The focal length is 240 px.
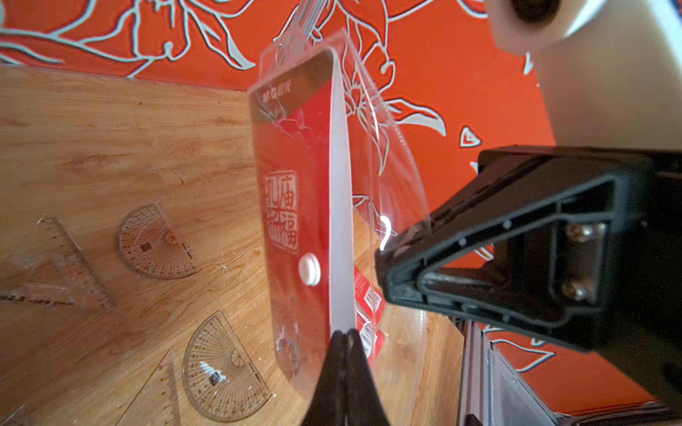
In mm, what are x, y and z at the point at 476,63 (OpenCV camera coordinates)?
(238, -241, 432)

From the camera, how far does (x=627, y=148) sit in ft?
0.30

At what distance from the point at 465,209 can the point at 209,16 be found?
21.22 inches

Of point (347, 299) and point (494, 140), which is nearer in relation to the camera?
point (347, 299)

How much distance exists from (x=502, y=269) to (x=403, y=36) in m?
0.50

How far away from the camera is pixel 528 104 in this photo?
413 millimetres

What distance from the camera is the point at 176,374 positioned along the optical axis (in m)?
0.21

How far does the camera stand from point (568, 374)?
19.59 inches

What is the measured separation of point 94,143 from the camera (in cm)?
28.8

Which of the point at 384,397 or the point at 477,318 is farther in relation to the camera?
the point at 384,397

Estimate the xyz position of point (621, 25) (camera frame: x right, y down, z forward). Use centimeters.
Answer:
(9.1, -5.6, 7.8)

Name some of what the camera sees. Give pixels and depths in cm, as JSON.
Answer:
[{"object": "white snap button", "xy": [309, 269], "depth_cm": 10.5}]

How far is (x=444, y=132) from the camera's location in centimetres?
48.9

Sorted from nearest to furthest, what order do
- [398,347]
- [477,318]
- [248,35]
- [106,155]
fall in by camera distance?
[477,318], [106,155], [398,347], [248,35]

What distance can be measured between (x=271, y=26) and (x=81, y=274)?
0.53 meters

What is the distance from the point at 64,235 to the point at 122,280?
0.06 m

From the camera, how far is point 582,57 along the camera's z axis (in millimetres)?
92

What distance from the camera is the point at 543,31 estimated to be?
0.08m
